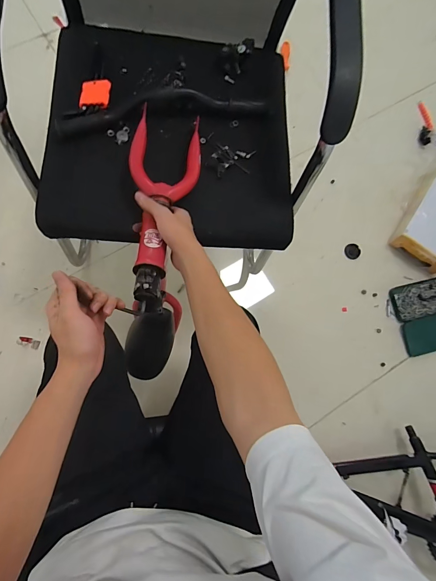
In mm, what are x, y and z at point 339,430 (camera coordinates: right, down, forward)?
(382, 451, 1028)

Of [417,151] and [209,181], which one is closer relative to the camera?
[209,181]

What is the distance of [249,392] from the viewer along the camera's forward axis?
33.2 cm

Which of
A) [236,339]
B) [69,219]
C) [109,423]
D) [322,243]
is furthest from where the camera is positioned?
[322,243]

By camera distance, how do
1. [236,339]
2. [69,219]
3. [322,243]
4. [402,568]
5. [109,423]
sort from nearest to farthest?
[402,568] → [236,339] → [109,423] → [69,219] → [322,243]

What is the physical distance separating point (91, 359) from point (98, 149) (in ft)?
1.395

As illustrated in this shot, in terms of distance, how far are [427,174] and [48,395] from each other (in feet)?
4.559

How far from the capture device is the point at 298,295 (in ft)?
3.782

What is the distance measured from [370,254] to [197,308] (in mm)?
941

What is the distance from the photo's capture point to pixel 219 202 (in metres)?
0.638

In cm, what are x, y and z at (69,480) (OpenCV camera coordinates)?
(-22.2, 28.5, 45.7)

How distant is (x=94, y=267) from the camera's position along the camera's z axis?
3.417ft

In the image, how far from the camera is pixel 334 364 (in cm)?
109.3

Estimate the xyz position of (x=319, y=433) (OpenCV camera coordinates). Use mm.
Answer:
(326, 466, 1040)

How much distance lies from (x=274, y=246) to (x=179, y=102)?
1.066 ft

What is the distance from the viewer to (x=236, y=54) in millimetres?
674

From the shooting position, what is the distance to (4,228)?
985 millimetres

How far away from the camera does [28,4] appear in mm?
1138

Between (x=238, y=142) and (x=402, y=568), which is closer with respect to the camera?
(x=402, y=568)

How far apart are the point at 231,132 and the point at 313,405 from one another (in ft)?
2.823

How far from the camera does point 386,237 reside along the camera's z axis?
1191 mm

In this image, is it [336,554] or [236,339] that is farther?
[236,339]

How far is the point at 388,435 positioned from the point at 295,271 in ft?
1.995
